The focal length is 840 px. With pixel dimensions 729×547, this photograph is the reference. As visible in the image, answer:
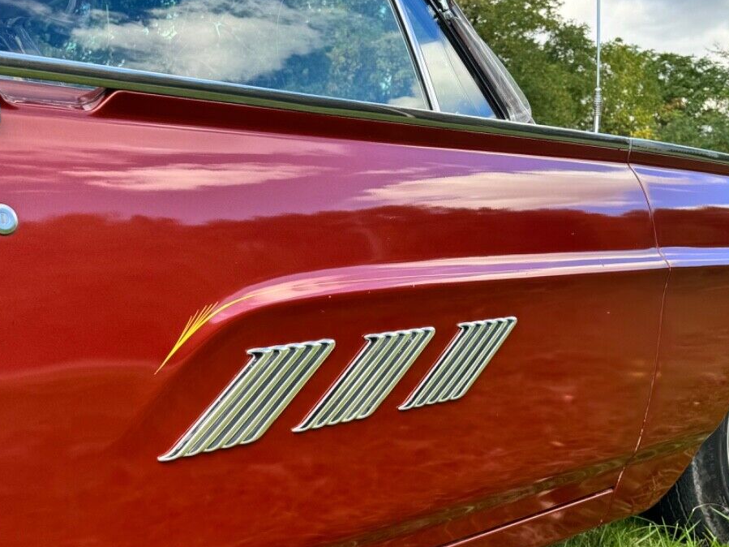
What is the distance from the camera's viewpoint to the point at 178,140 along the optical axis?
3.75 ft

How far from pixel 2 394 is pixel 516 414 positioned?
3.21 ft

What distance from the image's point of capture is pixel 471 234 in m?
1.49

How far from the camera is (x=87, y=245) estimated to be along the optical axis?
100 cm

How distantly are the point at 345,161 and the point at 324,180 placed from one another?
0.07m

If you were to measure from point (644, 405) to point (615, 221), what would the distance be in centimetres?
42

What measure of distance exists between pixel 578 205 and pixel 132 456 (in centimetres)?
107

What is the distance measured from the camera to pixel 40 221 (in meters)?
0.97

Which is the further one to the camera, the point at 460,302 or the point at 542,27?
the point at 542,27

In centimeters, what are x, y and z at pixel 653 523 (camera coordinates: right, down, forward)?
(84, 73, 246)

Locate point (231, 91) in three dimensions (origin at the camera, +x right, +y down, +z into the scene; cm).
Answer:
(-19, -26, 121)

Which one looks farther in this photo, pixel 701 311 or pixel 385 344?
pixel 701 311

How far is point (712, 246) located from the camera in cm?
205

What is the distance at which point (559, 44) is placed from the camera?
3565cm

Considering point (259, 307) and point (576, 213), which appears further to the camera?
point (576, 213)

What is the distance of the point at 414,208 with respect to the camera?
141 cm

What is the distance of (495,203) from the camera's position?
1558 mm

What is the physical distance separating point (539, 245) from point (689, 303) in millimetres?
553

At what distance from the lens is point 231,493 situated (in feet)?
3.81

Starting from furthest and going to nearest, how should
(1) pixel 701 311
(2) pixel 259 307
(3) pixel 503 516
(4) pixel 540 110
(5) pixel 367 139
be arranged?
(4) pixel 540 110, (1) pixel 701 311, (3) pixel 503 516, (5) pixel 367 139, (2) pixel 259 307

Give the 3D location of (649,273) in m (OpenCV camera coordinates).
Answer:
(0.60, 0.00, 1.84)

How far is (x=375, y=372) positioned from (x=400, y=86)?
736 millimetres

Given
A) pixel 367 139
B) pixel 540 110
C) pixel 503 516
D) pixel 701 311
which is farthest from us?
pixel 540 110
